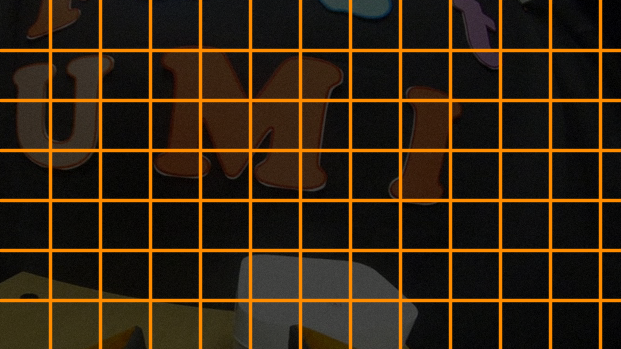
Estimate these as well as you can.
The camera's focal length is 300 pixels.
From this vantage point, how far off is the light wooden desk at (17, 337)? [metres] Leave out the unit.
0.218
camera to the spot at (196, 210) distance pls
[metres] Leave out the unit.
0.540
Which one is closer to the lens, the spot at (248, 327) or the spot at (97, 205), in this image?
spot at (248, 327)
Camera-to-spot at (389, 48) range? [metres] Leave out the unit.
0.572
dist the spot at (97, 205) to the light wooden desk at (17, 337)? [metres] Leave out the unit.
0.362
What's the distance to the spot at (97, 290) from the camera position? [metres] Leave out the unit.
0.491
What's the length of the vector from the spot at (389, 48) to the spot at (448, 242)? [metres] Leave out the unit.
0.523
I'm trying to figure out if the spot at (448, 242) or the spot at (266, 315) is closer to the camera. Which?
spot at (266, 315)
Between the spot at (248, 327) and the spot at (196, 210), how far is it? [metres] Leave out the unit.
0.363
